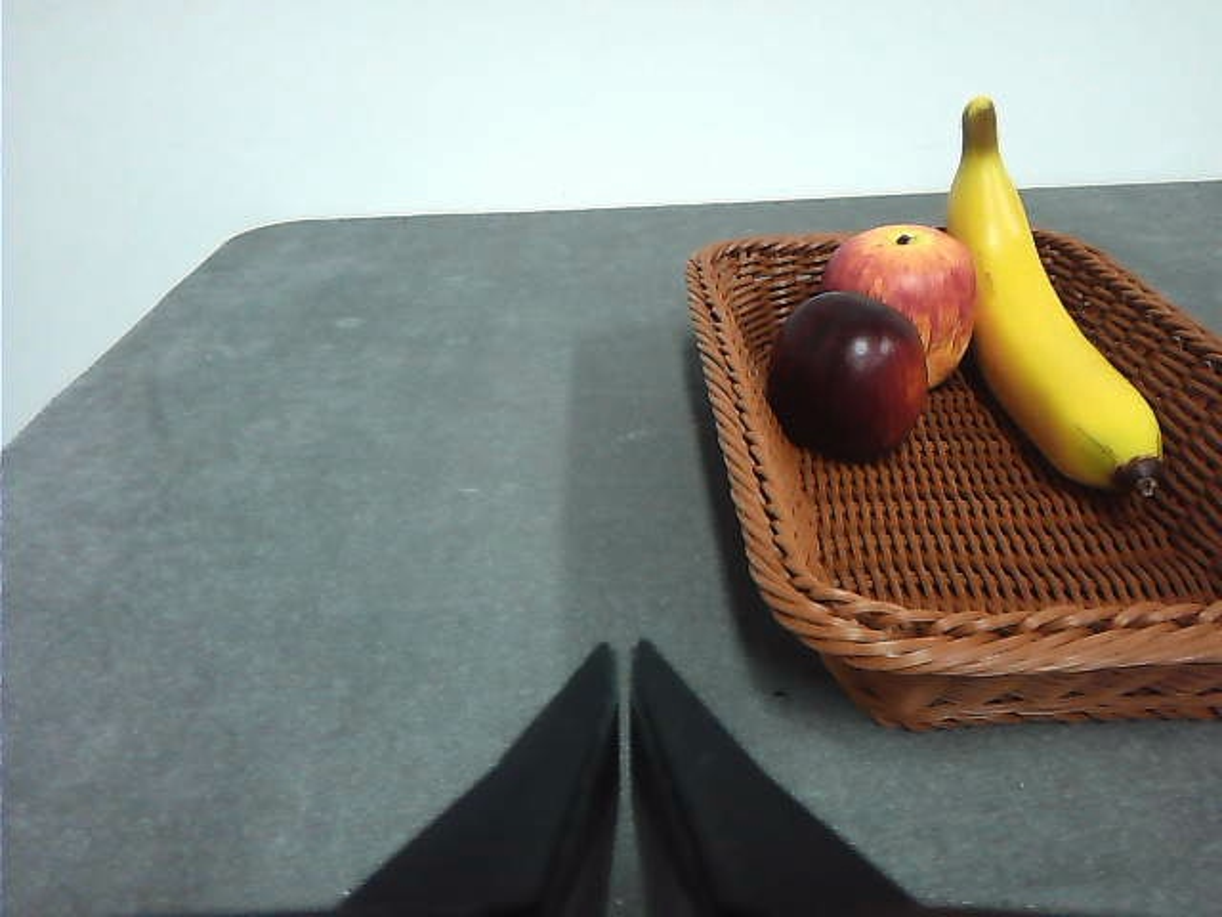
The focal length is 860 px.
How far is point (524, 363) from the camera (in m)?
0.468
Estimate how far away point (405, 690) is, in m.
0.275
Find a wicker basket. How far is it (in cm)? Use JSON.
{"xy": [965, 587], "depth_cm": 29.4}
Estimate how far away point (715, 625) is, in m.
0.295
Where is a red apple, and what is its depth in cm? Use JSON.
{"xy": [919, 268], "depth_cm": 36.5}
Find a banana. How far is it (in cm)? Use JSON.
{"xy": [1093, 425], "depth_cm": 31.2}
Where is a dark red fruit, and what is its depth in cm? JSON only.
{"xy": [846, 373], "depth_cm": 33.0}
